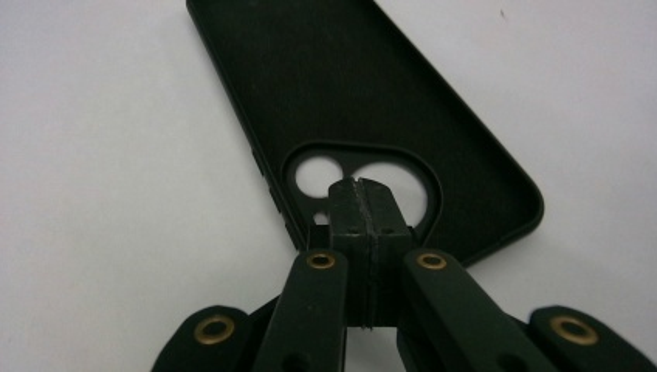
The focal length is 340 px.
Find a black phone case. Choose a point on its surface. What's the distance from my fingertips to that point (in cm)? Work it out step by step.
Where the fingertips would meet: at (354, 205), depth ≈ 11.2 cm
Black phone case: at (341, 96), depth ≈ 14.0 cm
Ahead = object depth - fingertip depth = 14.0 - 11.2 = 2.8 cm
Right of the fingertips ≈ -0.3 cm
Down from the fingertips ≈ -4.3 cm
Straight-line distance = √(ahead² + right² + down²) = √(2.8² + (-0.3)² + (-4.3)²) = 5.1 cm
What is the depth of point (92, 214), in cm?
11.8
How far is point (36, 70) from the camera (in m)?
0.148
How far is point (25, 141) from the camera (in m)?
0.131
